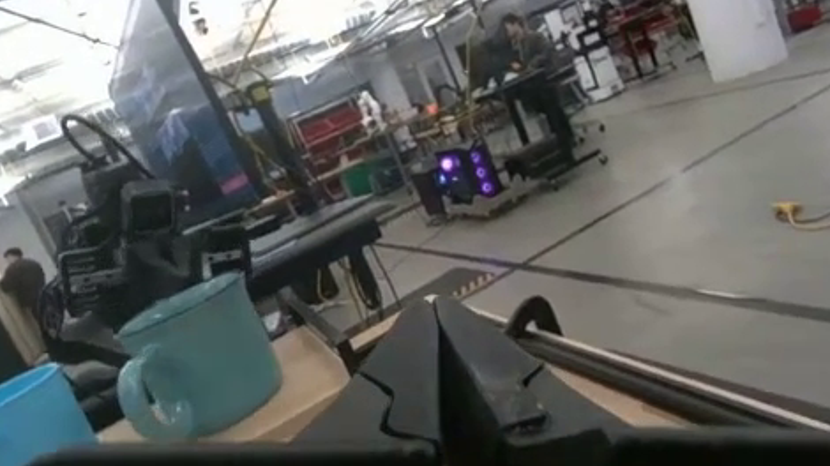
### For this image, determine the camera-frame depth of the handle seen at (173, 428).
409 mm

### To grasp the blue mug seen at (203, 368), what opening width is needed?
113 mm

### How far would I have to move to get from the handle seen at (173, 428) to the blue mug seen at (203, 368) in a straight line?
47 mm

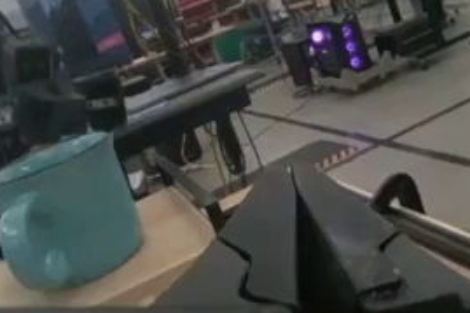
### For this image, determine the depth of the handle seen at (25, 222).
410 mm

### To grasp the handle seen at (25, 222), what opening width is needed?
38 mm

